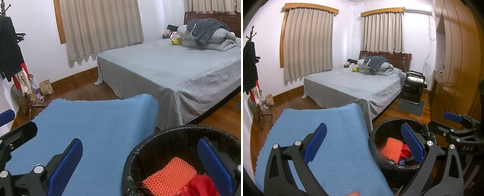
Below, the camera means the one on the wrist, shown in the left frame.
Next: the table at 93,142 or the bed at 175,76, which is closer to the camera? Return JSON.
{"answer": "table"}

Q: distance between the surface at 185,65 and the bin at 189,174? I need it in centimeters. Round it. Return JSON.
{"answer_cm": 94}

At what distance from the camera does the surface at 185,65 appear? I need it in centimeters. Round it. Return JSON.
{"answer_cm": 107}

